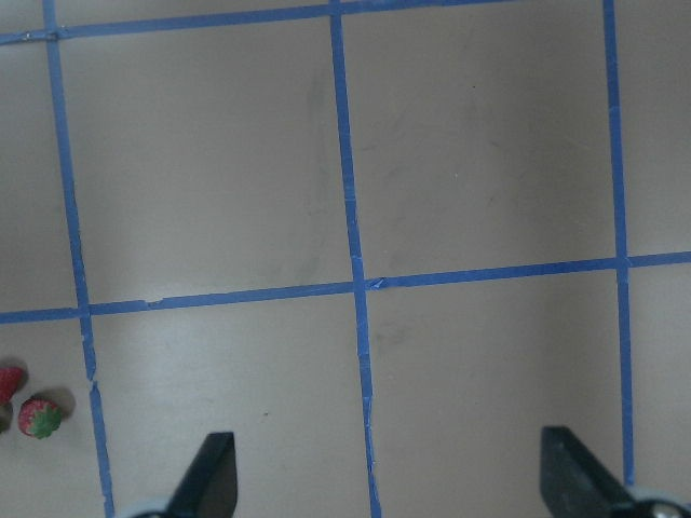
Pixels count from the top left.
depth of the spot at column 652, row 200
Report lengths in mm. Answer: About 439 mm
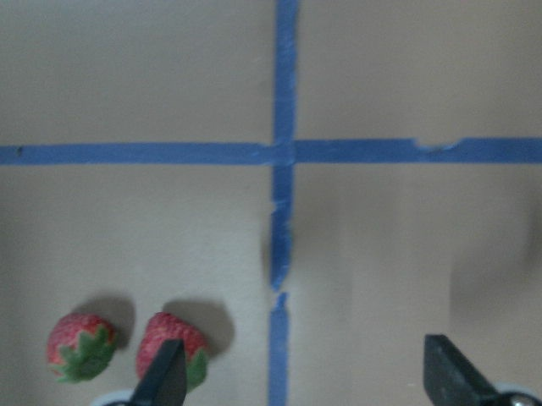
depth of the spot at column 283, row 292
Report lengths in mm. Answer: About 181 mm
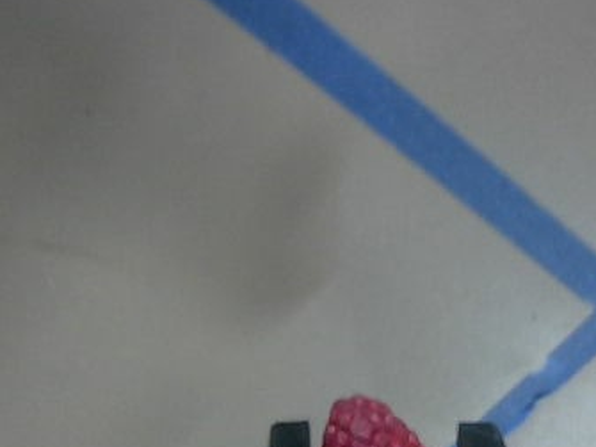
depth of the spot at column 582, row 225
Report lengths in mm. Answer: About 173 mm
